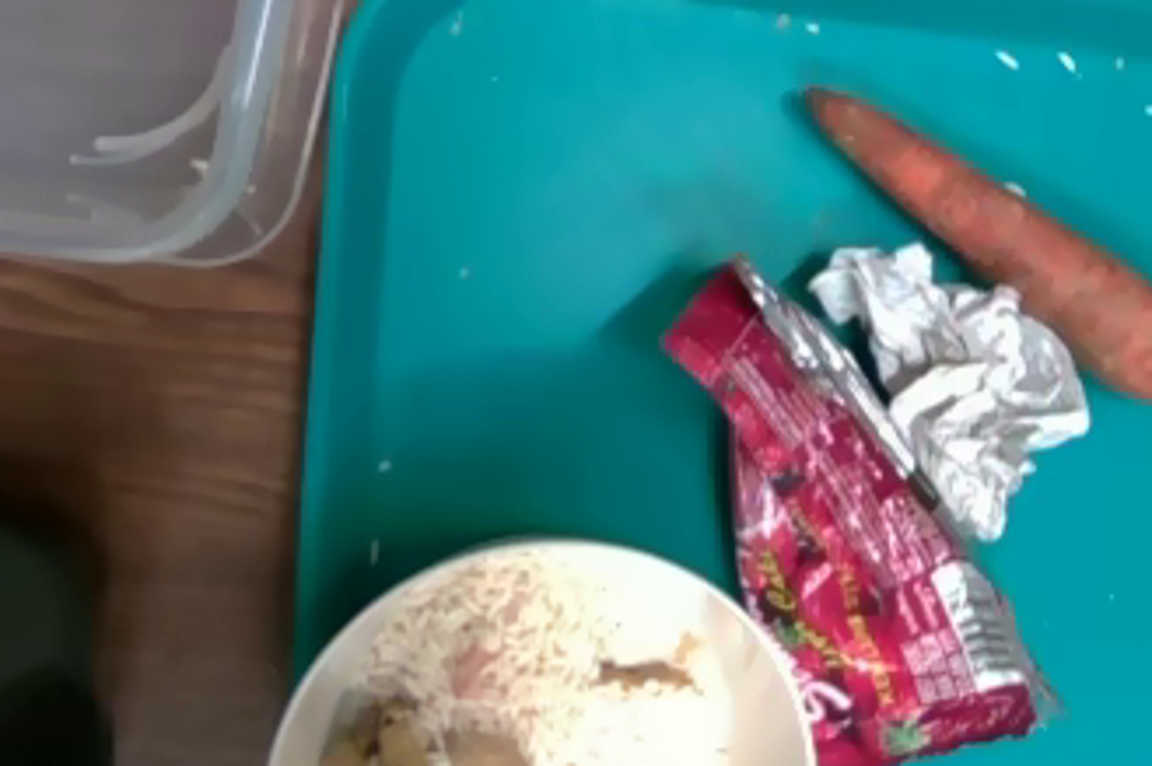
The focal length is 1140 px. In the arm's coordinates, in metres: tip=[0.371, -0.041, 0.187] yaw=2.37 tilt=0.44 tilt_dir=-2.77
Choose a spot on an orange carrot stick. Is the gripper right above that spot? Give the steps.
Orange carrot stick: at (1003, 267)
Going straight down, the gripper lands at: (503, 416)
Error right in the image ≈ 0.121 m
Error up in the image ≈ 0.039 m
Image right, in the arm's axes = (cos(yaw), sin(yaw)) = (cos(2.37), sin(2.37)) = (-0.717, 0.697)
Image up, in the arm's axes = (-sin(yaw), cos(yaw)) = (-0.697, -0.717)
Move = error right × image right + error up × image up = 0.121 × (-0.717, 0.697) + 0.039 × (-0.697, -0.717) = (-0.114, 0.056) m
New position = tip + move = (0.371, -0.041) + (-0.114, 0.056) = (0.257, 0.015) m
Distance to move = √((-0.114)² + 0.056²) = 0.127 m
Lined up (within 0.02 m)? 0.127 ≥ 0.02, so no
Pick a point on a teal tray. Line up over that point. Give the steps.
Teal tray: at (547, 148)
Going straight down, the gripper lands at: (503, 416)
Error right in the image ≈ 0.010 m
Error up in the image ≈ 0.067 m
Image right, in the arm's axes = (cos(yaw), sin(yaw)) = (cos(2.37), sin(2.37)) = (-0.717, 0.697)
Image up, in the arm's axes = (-sin(yaw), cos(yaw)) = (-0.697, -0.717)
Move = error right × image right + error up × image up = 0.010 × (-0.717, 0.697) + 0.067 × (-0.697, -0.717) = (-0.054, -0.041) m
New position = tip + move = (0.371, -0.041) + (-0.054, -0.041) = (0.317, -0.082) m
Distance to move = √((-0.054)² + (-0.041)²) = 0.068 m
Already lined up (within 0.02 m)? 0.068 ≥ 0.02, so no
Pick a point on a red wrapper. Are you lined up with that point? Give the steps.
Red wrapper: at (863, 550)
Going straight down, the gripper lands at: (503, 416)
Error right in the image ≈ 0.082 m
Error up in the image ≈ -0.027 m
Image right, in the arm's axes = (cos(yaw), sin(yaw)) = (cos(2.37), sin(2.37)) = (-0.717, 0.697)
Image up, in the arm's axes = (-sin(yaw), cos(yaw)) = (-0.697, -0.717)
Move = error right × image right + error up × image up = 0.082 × (-0.717, 0.697) + (-0.027) × (-0.697, -0.717) = (-0.040, 0.077) m
New position = tip + move = (0.371, -0.041) + (-0.040, 0.077) = (0.331, 0.036) m
Distance to move = √((-0.040)² + 0.077²) = 0.087 m
Lined up (within 0.02 m)? 0.087 ≥ 0.02, so no
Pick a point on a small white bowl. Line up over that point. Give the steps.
Small white bowl: at (547, 764)
Going straight down, the gripper lands at: (503, 416)
Error right in the image ≈ 0.010 m
Error up in the image ≈ -0.080 m
Image right, in the arm's axes = (cos(yaw), sin(yaw)) = (cos(2.37), sin(2.37)) = (-0.717, 0.697)
Image up, in the arm's axes = (-sin(yaw), cos(yaw)) = (-0.697, -0.717)
Move = error right × image right + error up × image up = 0.010 × (-0.717, 0.697) + (-0.080) × (-0.697, -0.717) = (0.049, 0.064) m
New position = tip + move = (0.371, -0.041) + (0.049, 0.064) = (0.420, 0.023) m
Distance to move = √(0.049² + 0.064²) = 0.081 m
Already lined up (within 0.02 m)? 0.081 ≥ 0.02, so no
